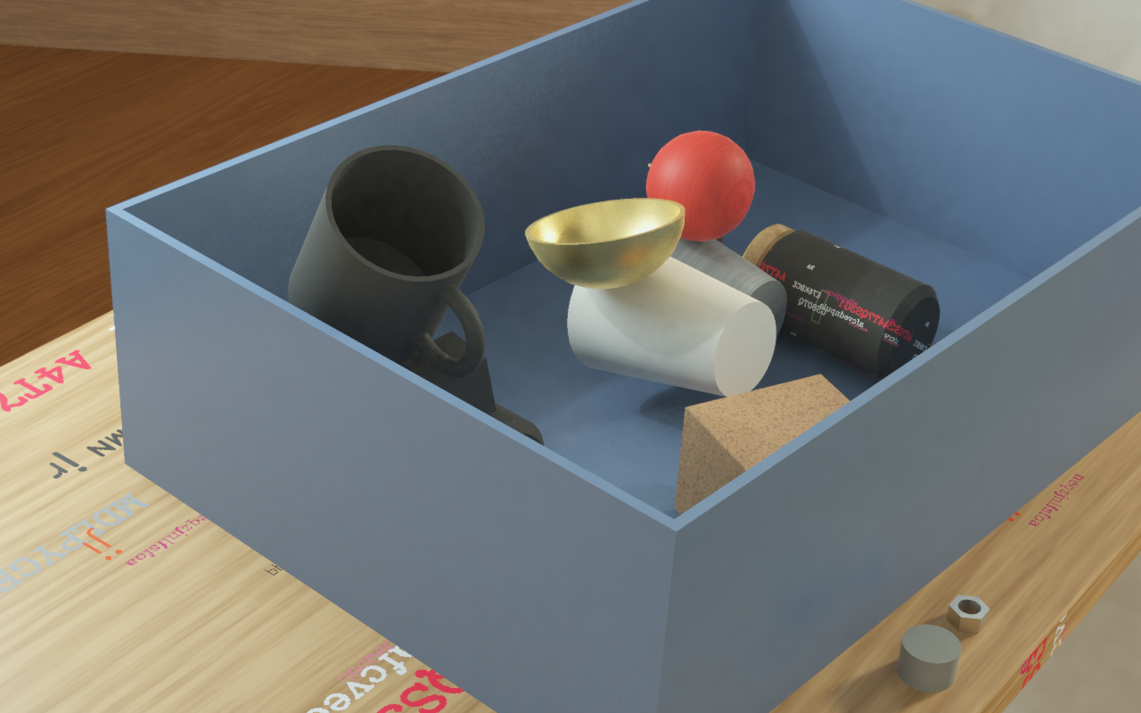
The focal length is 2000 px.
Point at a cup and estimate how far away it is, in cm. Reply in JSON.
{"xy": [675, 331], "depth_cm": 116.6}
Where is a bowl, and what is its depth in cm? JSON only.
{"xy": [608, 255], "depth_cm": 112.8}
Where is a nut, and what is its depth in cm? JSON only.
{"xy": [967, 613], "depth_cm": 110.7}
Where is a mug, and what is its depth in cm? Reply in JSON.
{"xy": [398, 234], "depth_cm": 110.0}
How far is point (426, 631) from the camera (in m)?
1.034
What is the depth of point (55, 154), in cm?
352.9
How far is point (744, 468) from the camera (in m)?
1.084
